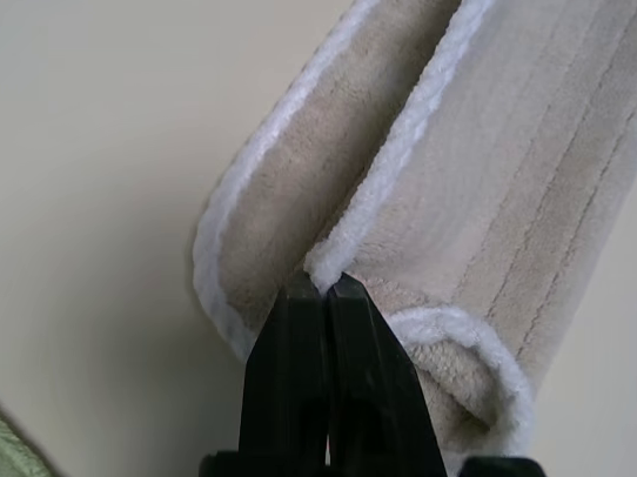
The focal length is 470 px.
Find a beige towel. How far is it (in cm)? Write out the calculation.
Location: (447, 159)
Edge pixels: (280, 101), (607, 232)
Span in pixels = √((607 - 280)² + (232 - 101)²) = 352 px
Actual span ≈ 14.4 cm
Depth = focal length · actual span / span in pixels = 470 · 14.4 / 352 = 19.2 cm
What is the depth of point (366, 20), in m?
0.210
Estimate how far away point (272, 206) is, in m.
0.183
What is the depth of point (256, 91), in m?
0.203
